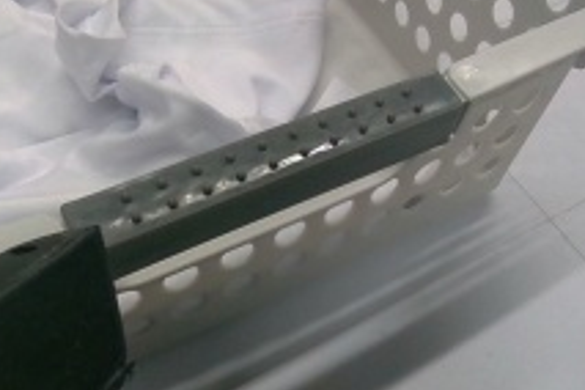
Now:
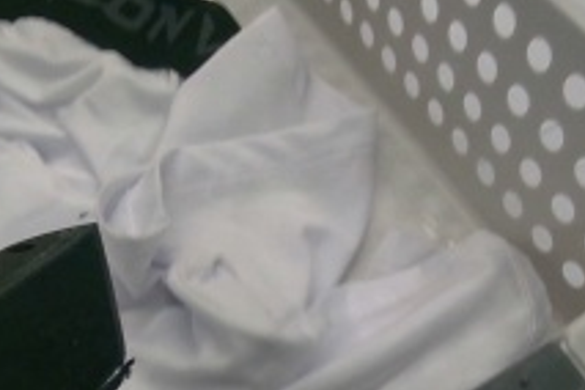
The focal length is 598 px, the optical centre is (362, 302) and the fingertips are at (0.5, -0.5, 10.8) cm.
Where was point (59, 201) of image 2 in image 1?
[24, 28]
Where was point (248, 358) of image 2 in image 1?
[182, 124]
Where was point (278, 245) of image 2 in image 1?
[230, 87]
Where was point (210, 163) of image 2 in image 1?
[168, 11]
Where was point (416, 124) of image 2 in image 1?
[365, 9]
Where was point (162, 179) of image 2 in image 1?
[121, 8]
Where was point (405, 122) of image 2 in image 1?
[356, 7]
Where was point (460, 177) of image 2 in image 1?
[400, 50]
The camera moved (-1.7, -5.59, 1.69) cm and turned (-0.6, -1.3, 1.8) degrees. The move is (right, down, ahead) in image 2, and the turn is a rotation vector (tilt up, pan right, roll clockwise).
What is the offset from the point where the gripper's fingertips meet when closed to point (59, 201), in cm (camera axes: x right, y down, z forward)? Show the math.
Match in image 1: (24, 28)
Lens distortion: small
Without the rotation = (24, 28) rotated by (0.6, 1.3, -1.8) degrees = (32, 34)
Parallax in y = 34 - 201 = -167 px
Pixels from centre = 34 - 302 = -268 px
Depth = (focal length * move down - pixels from centre * move ahead) / parallax = (598 * (-5.59) - (-268) * 1.69) / (-167) = (-3342.82 - (-452.92)) / (-167) = -2889.9 / (-167) = 17.3 cm
Right of the camera = (x - centre x) * depth / focal length = (59 - 362) * 17.3 / 598 = -8.8 cm
Down from the camera = (y - centre y) * depth / focal length = (201 - 302) * 17.3 / 598 = -2.9 cm
From the fingertips = (right, down, depth) - fingertips = (-8.8, -2.9, 17.3) - (0.5, -0.5, 10.8) = (-9.3, -2.4, 6.5) cm
Would closing now pinch that exact spot? no
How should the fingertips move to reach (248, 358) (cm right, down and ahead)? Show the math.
Match in image 1: (182, 124)
Lens distortion: small
Without the rotation = (182, 124) rotated by (0.6, 1.3, -1.8) degrees = (191, 124)
Parallax in y = 124 - 358 = -234 px
Pixels from centre = 124 - 302 = -178 px
Depth = (focal length * move down - pixels from centre * move ahead) / parallax = (598 * (-5.59) - (-178) * 1.69) / (-234) = (-3342.82 - (-300.82)) / (-234) = -3042 / (-234) = 13.0 cm
Right of the camera = (x - centre x) * depth / focal length = (248 - 362) * 13.0 / 598 = -2.5 cm
Down from the camera = (y - centre y) * depth / focal length = (358 - 302) * 13.0 / 598 = 1.2 cm
From the fingertips = (right, down, depth) - fingertips = (-2.5, 1.2, 13.0) - (0.5, -0.5, 10.8) = (-3.0, 1.7, 2.2) cm
Would closing now pinch that exact spot? no
